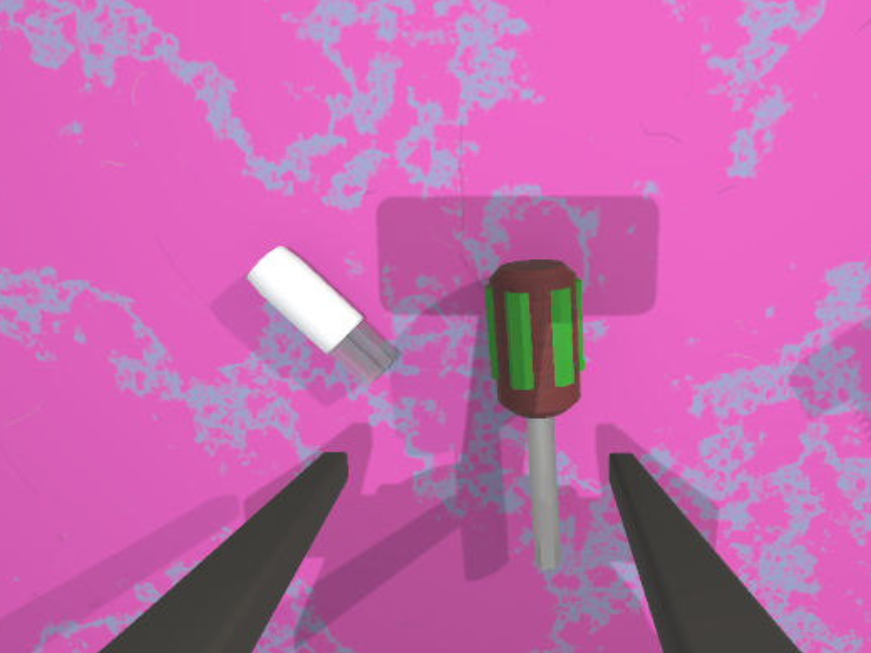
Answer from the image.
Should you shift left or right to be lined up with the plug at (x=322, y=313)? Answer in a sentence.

Compared with the jaws, the plug at (x=322, y=313) is off to the left.

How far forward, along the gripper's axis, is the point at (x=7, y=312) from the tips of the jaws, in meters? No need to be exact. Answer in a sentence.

Measured along the approach axis, the fingertips are short of the point at (x=7, y=312) by 0.03 m.

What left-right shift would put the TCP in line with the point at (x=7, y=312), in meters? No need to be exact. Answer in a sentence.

The off-center distance of the point at (x=7, y=312) from the gripper centerline is 0.15 m left.

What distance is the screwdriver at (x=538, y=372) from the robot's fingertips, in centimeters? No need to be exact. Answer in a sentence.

The separation between the fingertips and the screwdriver at (x=538, y=372) measures 3 cm.

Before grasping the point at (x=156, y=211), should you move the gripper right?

No

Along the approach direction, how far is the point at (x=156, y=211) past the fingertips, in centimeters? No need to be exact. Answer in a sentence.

Counting only the direction the gripper points, the point at (x=156, y=211) is ahead of the jaw tips by 3 cm.

